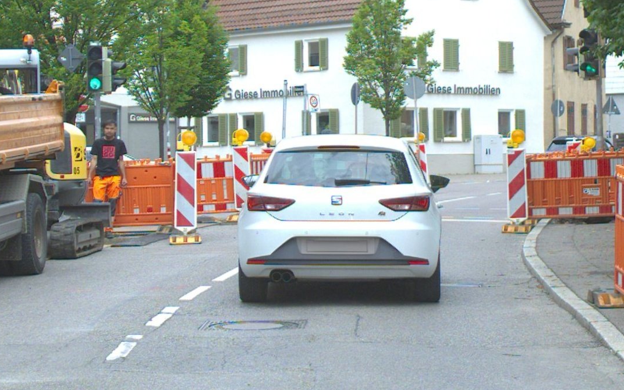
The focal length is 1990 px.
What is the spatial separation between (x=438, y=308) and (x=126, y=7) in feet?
88.0

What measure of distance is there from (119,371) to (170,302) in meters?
4.58

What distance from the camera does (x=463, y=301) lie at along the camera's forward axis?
17.4 metres

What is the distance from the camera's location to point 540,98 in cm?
7437

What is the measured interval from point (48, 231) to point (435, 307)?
18.6ft

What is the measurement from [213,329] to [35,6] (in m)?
27.6

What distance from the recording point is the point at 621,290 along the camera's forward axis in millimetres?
17721

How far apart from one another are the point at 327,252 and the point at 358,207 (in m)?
0.45

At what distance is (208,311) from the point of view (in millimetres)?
16432

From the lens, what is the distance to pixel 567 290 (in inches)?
715

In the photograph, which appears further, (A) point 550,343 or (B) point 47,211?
(B) point 47,211

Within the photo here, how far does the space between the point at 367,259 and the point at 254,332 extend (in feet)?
4.87

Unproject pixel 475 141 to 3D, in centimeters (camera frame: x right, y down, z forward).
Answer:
(591, -193, 7199)

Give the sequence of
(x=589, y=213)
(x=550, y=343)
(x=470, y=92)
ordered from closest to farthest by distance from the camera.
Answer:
(x=550, y=343) < (x=589, y=213) < (x=470, y=92)

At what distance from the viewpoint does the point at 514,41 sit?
73377 millimetres

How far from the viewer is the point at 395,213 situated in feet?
52.9

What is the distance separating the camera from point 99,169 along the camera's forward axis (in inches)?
975

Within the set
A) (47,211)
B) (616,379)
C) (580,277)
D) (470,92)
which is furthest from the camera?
(470,92)

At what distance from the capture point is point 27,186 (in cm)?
2090

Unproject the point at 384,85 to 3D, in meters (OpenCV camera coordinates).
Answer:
(2.39, -3.60, 66.03)

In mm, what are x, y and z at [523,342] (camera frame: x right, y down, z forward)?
(1510, 1046, 14279)

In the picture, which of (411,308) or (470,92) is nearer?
(411,308)

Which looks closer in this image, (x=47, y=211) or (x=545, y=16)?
(x=47, y=211)
